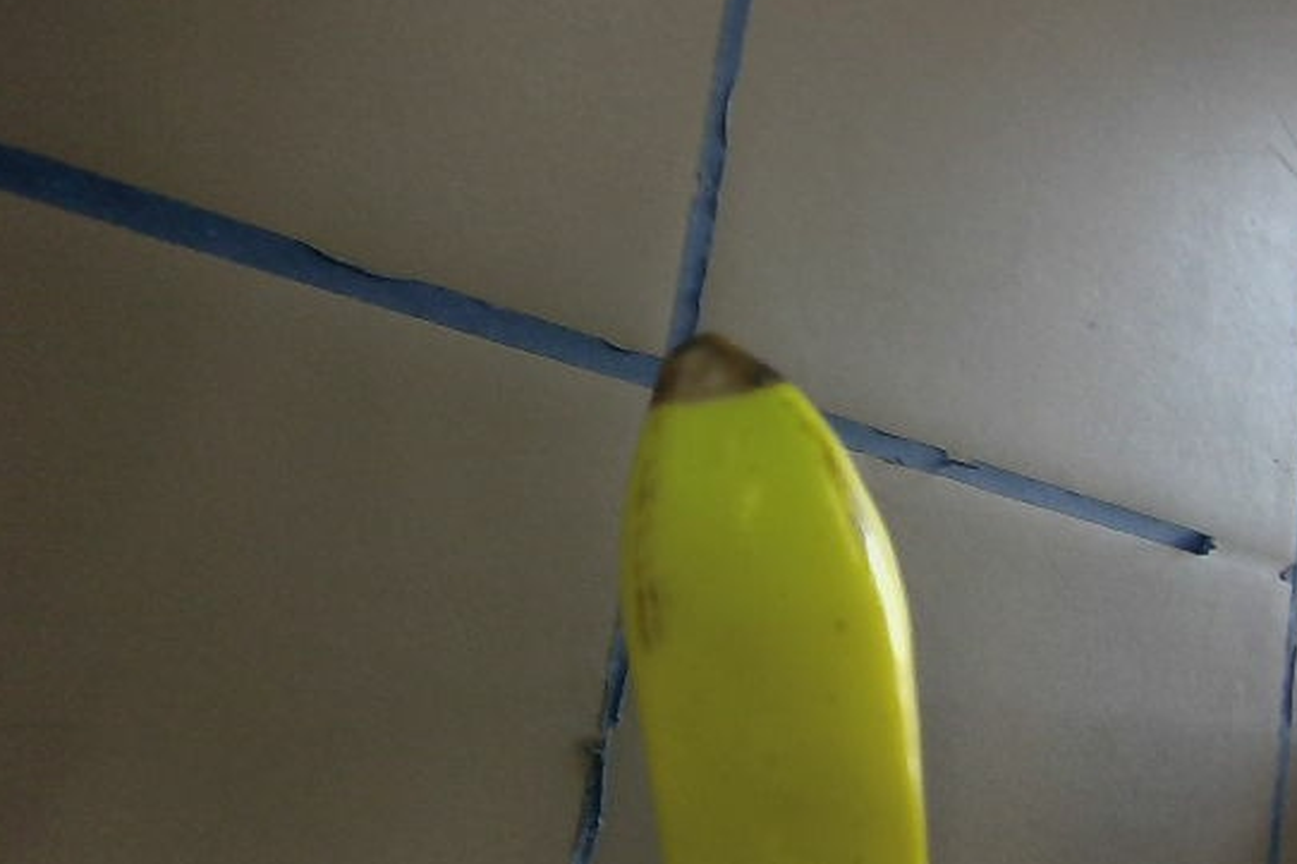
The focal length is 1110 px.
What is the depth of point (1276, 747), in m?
0.55
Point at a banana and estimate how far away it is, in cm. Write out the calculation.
Position in the image: (759, 585)
Opposite edges: (633, 662), (909, 637)
Span in pixels = √((909 − 633)² + (662 − 637)²) = 277 px
True span ≈ 3.2 cm
Depth = focal length × true span ÷ span in pixels = 1110 × 3.2 ÷ 277 = 12.8 cm
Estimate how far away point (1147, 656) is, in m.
0.49
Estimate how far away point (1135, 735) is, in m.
0.48
